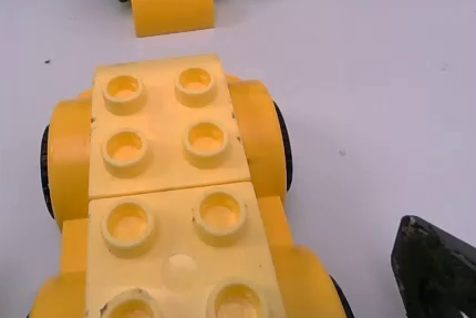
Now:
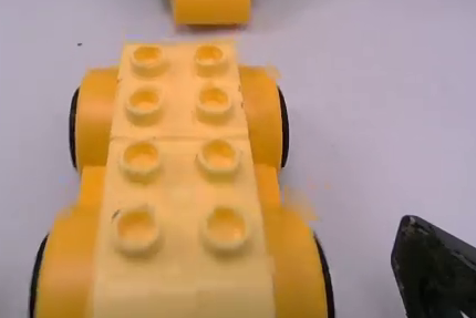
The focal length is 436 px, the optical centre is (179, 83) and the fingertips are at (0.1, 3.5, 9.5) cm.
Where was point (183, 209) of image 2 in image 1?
[185, 288]
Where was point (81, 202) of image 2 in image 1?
[63, 270]
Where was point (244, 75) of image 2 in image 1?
[234, 95]
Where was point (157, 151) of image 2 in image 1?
[146, 212]
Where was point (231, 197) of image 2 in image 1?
[241, 266]
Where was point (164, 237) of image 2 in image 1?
out of view
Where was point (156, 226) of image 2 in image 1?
out of view
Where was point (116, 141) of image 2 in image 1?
[96, 201]
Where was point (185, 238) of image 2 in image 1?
out of view
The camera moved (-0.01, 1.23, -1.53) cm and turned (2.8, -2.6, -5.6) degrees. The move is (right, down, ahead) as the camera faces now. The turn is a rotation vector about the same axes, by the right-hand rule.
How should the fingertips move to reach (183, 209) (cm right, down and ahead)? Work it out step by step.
In image 1: (185, 288)
Lens distortion: small
With the camera's turn undone = (185, 288) rotated by (-2.8, 2.6, 5.6) degrees = (184, 315)
Shift in y = 315 − 209 = 106 px
Pixels from centre = 315 − 83 = 232 px
Depth = (focal length × move down − pixels from centre × move ahead) / shift = (436 × 1.23 − 232 × (-1.53)) / 106 = (536.28 − (-354.96)) / 106 = 891.24 / 106 = 8.4 cm
Right of the camera = (x − centre x) × depth / focal length = (183 − 179) × 8.4 / 436 = 0.1 cm
Down from the camera = (y − centre y) × depth / focal length = (209 − 83) × 8.4 / 436 = 2.4 cm
From the fingertips = (right, down, depth) − fingertips = (0.1, 2.4, 8.4) − (0.1, 3.5, 9.5) = (0.0, -1.1, -1.1) cm
Would closing now pinch that exact spot? maybe
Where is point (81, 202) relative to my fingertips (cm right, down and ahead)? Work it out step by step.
In image 1: (63, 270)
Lens distortion: small
With the camera's turn undone = (63, 270) rotated by (-2.8, 2.6, 5.6) degrees = (63, 282)
Shift in y = 282 − 202 = 80 px
Pixels from centre = 282 − 83 = 199 px
Depth = (focal length × move down − pixels from centre × move ahead) / shift = (436 × 1.23 − 199 × (-1.53)) / 80 = (536.28 − (-304.47)) / 80 = 840.75 / 80 = 10.5 cm
Right of the camera = (x − centre x) × depth / focal length = (81 − 179) × 10.5 / 436 = -2.4 cm
Down from the camera = (y − centre y) × depth / focal length = (202 − 83) × 10.5 / 436 = 2.9 cm
From the fingertips = (right, down, depth) − fingertips = (-2.4, 2.9, 10.5) − (0.1, 3.5, 9.5) = (-2.5, -0.6, 1.0) cm
Would closing now pinch that exact spot? maybe
